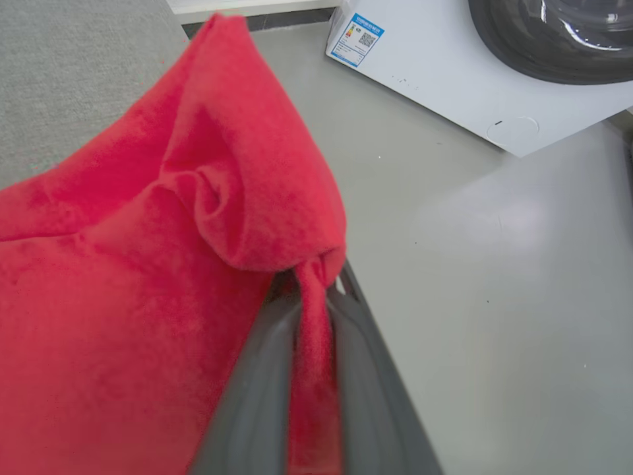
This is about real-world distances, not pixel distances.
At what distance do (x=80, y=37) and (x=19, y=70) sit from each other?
42 mm

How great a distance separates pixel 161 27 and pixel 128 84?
0.061 m

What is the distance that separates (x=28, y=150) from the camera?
0.152 meters

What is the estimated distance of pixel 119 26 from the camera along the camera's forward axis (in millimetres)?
200

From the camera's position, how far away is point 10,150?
149 millimetres

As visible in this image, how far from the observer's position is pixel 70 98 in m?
0.170

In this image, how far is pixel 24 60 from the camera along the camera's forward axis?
0.540ft

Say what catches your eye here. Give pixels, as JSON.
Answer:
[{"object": "smooth grey floor", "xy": [515, 297]}]

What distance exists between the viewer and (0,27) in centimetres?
16.4

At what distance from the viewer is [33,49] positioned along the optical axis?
0.553 ft

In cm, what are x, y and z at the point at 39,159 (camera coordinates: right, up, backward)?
(-13.9, 3.9, -15.4)

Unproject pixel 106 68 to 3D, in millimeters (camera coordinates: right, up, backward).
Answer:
(-127, 102, -186)

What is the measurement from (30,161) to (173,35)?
0.131 metres

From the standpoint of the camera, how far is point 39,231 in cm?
15.1
